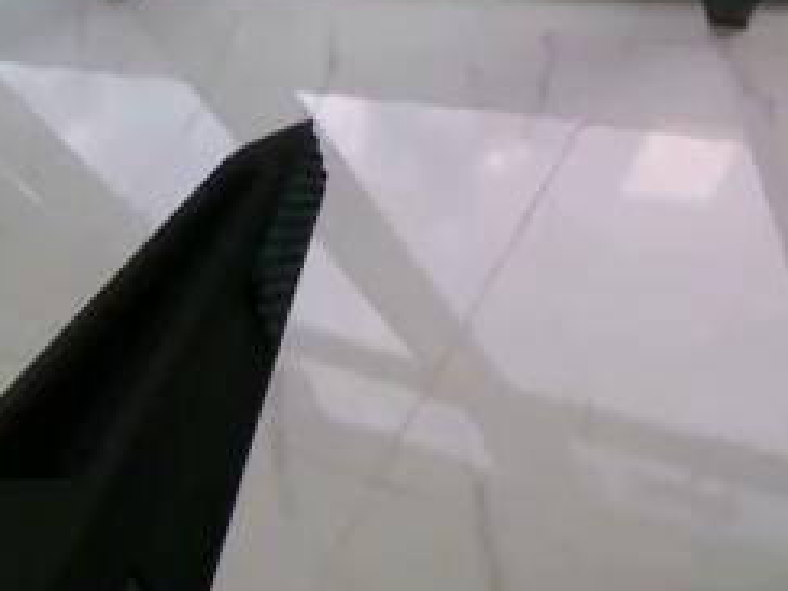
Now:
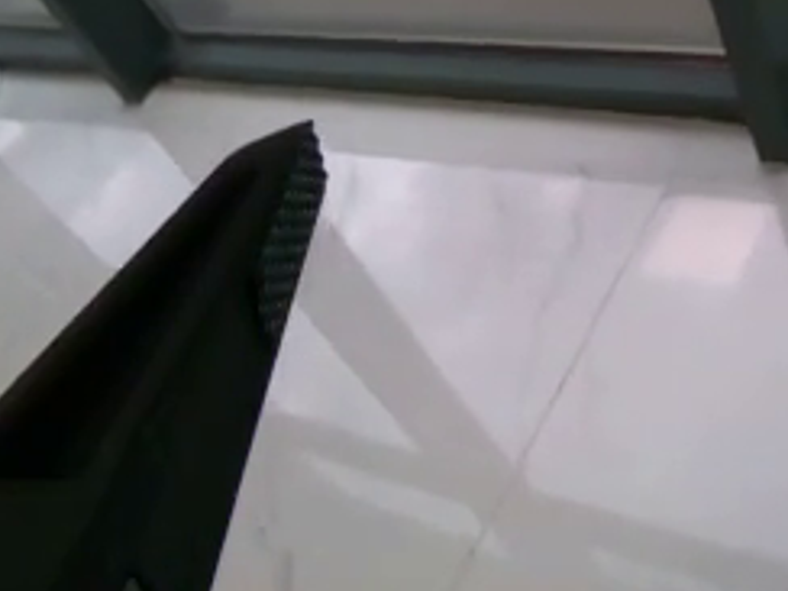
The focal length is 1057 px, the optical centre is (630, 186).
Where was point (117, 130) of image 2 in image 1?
[108, 23]
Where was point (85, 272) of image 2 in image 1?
[82, 147]
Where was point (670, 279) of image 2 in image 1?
[624, 133]
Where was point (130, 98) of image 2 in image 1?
out of view
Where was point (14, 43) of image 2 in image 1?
out of view
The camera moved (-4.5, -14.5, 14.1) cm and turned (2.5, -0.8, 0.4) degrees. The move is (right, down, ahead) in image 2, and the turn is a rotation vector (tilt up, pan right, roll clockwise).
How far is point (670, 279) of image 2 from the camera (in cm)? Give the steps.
Same point in image 1: (624, 133)
Lens distortion: small
Corrected for the turn = (624, 133) rotated by (-2.5, 0.8, -0.4) degrees = (639, 179)
Disparity in y = 179 − 279 = -100 px
Pixels from centre = 179 − 186 = -7 px
Depth = (focal length × move down − pixels from centre × move ahead) / disparity = (1057 × (-14.5) − (-7) × 14.1) / (-100) = (-15326.5 − (-98.7)) / (-100) = -15227.8 / (-100) = 152.3 cm
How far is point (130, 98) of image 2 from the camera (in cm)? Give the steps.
Same point in image 1: out of view, so can't triangulate
Estimated depth ≈ 244.2 cm
